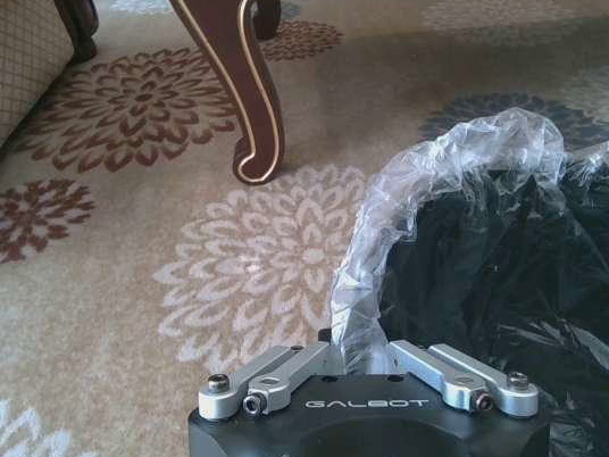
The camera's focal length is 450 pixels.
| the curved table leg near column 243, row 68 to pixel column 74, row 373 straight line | 467 millimeters |
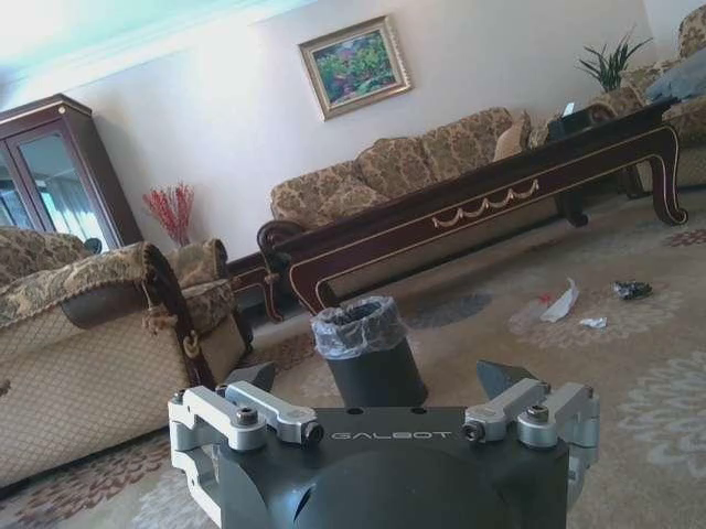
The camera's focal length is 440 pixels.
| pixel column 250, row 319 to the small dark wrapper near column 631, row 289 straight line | 2905 millimeters |
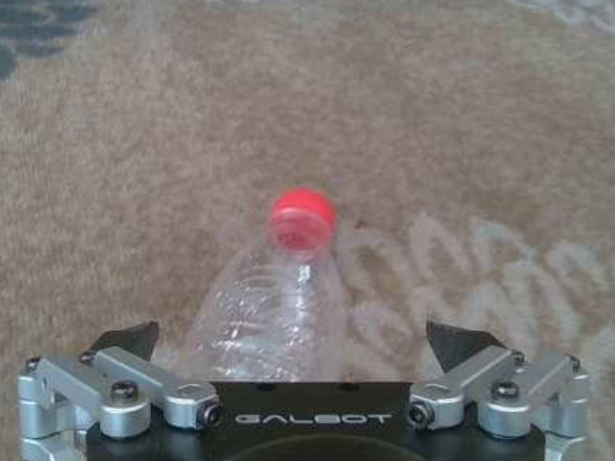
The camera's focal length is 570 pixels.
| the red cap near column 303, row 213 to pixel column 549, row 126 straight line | 270 millimeters |
